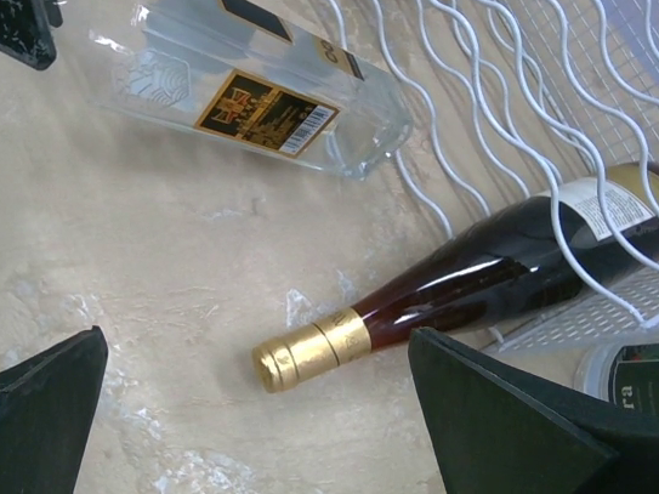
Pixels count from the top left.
Question: Name the horizontal side of the gold foil cap seen at (x=329, y=342), as seen in the picture, where the gripper is.
Answer: Left.

Question: Would you say the wine rack seen at (x=618, y=21) or the dark bottle is farther from the gripper's fingertips?
Answer: The wine rack.

Question: Direction in the image for moving the gold foil cap seen at (x=329, y=342) to the wine rack seen at (x=618, y=21)? Answer up or down.
Answer: Up.

